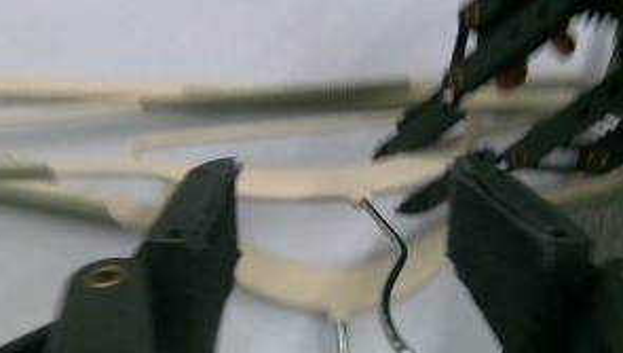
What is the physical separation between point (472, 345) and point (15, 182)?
0.221 m

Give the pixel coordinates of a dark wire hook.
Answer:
[391, 273]

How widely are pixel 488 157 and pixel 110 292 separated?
136 mm

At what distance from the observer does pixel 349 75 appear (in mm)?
280

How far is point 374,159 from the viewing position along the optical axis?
179mm

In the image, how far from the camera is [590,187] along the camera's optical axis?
246mm

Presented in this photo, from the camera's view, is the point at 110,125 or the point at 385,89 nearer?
the point at 110,125

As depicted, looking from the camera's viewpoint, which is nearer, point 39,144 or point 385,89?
point 39,144

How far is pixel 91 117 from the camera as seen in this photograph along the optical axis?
9.51 inches

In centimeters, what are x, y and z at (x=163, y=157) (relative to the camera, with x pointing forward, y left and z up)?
(23.4, 7.6, 1.0)

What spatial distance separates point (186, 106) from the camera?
0.829 ft

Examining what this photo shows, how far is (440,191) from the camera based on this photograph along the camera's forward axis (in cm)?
16.9

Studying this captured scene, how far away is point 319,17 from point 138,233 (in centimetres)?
18.4

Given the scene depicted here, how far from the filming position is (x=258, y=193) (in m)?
0.160

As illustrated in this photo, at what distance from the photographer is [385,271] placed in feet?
0.702

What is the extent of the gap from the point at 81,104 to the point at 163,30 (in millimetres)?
72

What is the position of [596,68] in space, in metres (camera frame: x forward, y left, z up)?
(0.308, -0.189, 0.072)
